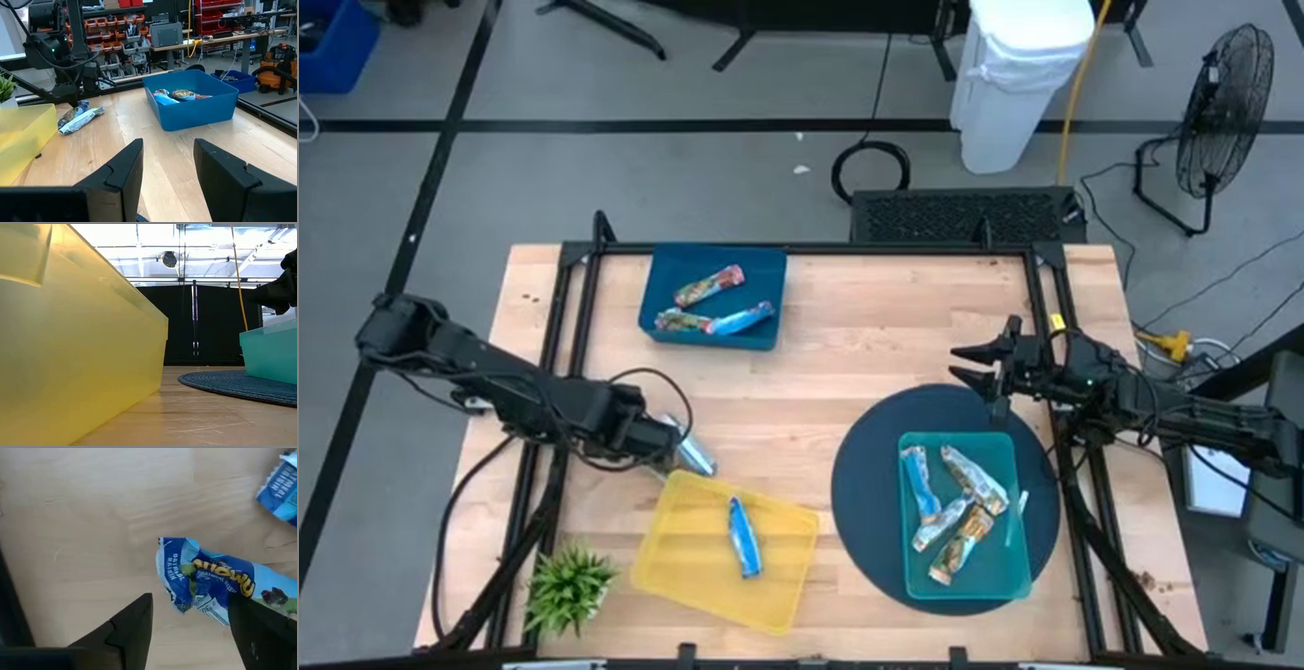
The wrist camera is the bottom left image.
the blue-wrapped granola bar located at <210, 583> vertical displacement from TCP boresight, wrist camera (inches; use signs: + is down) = -0.5
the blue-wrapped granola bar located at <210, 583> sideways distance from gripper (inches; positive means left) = -0.4
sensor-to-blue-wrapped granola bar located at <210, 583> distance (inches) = 3.9
